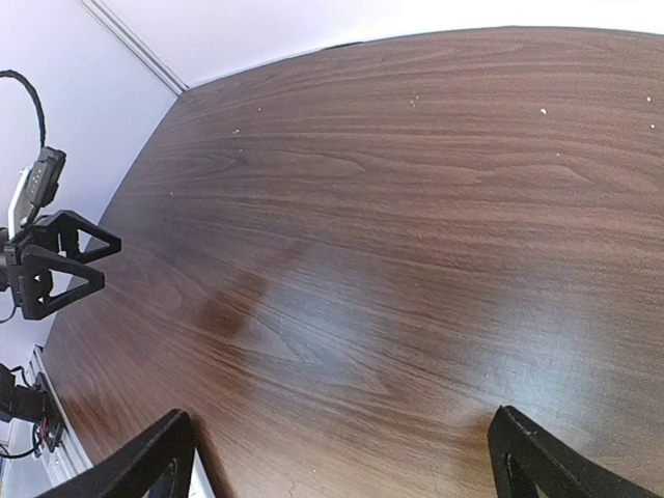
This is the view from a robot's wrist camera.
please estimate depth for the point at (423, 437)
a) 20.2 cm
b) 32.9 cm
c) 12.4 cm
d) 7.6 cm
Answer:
a
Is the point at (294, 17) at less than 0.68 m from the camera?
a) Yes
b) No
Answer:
a
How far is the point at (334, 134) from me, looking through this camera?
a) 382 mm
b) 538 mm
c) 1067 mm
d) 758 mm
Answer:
a
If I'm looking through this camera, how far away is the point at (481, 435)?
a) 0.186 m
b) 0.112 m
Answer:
a
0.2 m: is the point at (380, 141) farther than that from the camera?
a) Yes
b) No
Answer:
a
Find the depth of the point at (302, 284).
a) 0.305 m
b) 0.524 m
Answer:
a
